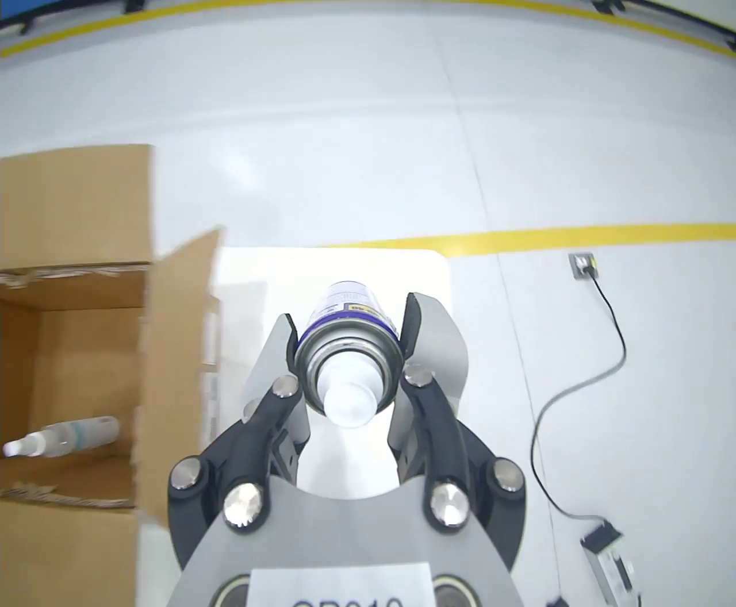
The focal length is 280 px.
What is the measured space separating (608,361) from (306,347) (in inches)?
52.08

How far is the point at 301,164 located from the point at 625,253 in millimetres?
1432

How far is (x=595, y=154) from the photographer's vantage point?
1265 millimetres

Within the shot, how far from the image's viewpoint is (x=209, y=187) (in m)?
1.077

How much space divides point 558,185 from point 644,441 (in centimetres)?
106.8

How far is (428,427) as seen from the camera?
7.5 cm

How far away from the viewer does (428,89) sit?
4.215 ft

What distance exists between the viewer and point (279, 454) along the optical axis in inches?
2.97

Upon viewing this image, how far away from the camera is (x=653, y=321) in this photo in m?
1.068

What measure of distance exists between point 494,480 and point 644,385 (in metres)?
1.416

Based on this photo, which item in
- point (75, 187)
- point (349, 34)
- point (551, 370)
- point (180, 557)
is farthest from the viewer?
point (349, 34)

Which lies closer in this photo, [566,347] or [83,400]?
[83,400]

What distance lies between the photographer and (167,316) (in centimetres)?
26.3

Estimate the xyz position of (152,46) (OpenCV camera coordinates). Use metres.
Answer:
(-1.124, -1.346, 1.310)

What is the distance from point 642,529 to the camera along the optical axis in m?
0.862

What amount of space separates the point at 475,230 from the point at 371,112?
720 millimetres

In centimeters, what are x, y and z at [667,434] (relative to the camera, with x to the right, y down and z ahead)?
(113.6, 50.0, 95.4)

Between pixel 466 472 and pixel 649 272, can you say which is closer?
pixel 466 472

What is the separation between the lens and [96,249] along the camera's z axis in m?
0.261

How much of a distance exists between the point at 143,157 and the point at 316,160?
0.979 meters

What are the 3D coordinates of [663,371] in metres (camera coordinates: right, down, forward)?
(1.173, 0.276, 1.019)

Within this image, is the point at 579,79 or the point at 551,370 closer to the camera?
the point at 551,370

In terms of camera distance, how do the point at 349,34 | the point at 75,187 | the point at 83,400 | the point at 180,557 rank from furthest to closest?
the point at 349,34, the point at 83,400, the point at 75,187, the point at 180,557
